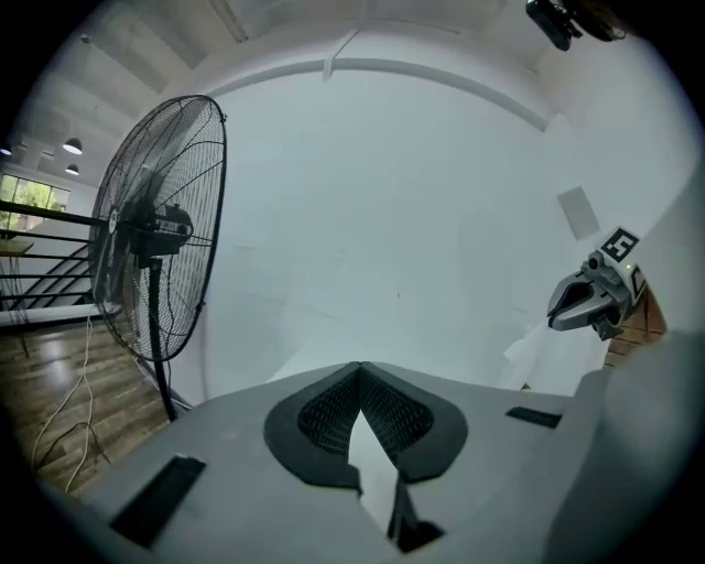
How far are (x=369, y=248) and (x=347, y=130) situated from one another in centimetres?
47.2

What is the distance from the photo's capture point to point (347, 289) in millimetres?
490

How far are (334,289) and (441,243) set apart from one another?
35.4 cm

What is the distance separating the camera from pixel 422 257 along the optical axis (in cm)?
47.4

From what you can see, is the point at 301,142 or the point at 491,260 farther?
the point at 301,142

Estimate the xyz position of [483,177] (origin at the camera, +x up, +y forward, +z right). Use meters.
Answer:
(0.377, 0.456, 0.462)

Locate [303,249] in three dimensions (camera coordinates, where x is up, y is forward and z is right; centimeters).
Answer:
(10.1, 50.1, -16.1)

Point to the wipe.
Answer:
[538,355]

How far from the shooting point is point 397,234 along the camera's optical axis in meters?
0.480

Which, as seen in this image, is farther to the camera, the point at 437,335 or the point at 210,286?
the point at 210,286

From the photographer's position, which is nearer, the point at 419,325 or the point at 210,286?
the point at 419,325

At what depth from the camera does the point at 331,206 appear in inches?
19.53

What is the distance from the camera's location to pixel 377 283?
0.484 meters

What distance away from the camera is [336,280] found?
49.2 cm

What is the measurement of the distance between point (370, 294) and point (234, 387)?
0.662m

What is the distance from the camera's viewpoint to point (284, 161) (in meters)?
0.511

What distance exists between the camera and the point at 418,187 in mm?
475

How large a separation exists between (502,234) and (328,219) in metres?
0.594
